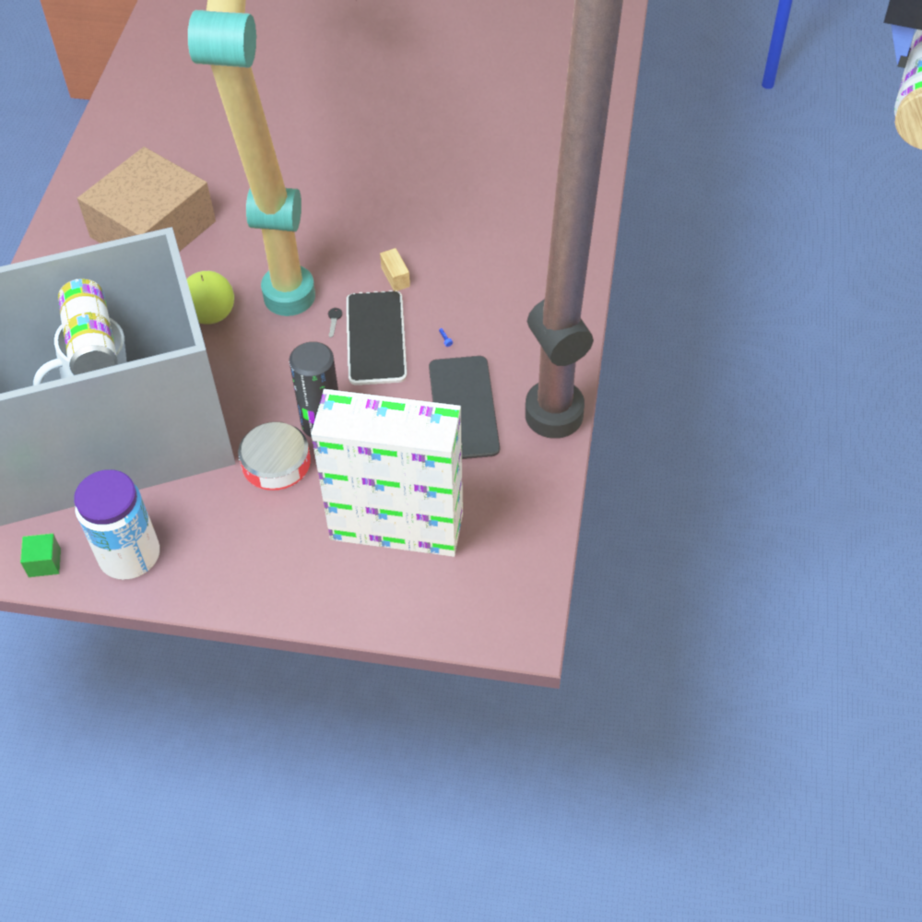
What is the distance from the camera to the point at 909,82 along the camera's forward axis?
148.4 cm

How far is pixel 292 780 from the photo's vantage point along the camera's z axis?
6.927ft

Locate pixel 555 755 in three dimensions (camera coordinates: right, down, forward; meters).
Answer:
(0.150, 0.467, 2.129)

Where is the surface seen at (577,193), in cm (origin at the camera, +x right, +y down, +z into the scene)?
(11.8, -27.2, 136.5)

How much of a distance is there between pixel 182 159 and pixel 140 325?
15.80 inches

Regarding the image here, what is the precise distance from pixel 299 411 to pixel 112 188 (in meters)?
0.46

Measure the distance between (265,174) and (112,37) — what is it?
152.2cm

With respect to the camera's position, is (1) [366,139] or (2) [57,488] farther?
(1) [366,139]

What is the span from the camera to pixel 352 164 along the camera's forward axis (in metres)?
1.98

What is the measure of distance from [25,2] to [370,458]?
2349 mm

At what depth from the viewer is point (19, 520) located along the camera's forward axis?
5.314ft

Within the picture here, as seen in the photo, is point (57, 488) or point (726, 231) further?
point (726, 231)

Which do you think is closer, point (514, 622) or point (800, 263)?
point (514, 622)

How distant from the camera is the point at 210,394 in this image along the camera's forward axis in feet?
5.07

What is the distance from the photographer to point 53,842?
205.9 cm

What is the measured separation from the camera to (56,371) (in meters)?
1.71

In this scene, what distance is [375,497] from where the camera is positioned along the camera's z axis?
150.6cm

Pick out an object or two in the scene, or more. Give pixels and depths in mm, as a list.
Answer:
- key [334, 318]: 1797 mm
